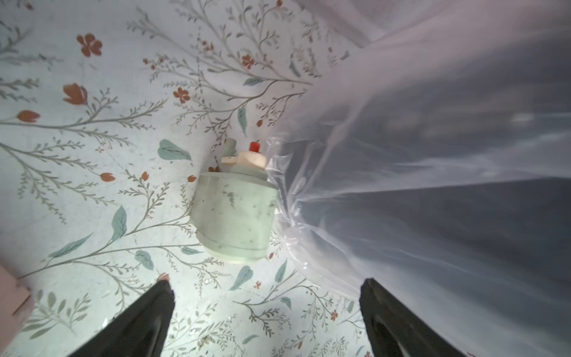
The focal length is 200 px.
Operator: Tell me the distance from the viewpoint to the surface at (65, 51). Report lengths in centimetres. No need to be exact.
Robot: That's 15cm.
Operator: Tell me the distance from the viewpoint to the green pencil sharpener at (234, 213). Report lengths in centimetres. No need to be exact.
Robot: That's 15cm.
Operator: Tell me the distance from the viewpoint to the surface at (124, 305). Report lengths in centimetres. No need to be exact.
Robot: That's 18cm.
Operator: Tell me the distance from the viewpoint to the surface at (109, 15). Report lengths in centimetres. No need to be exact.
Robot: That's 17cm.
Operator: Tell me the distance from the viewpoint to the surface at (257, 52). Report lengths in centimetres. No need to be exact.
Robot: That's 24cm.
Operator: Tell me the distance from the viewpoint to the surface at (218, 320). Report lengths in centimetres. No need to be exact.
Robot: That's 22cm.
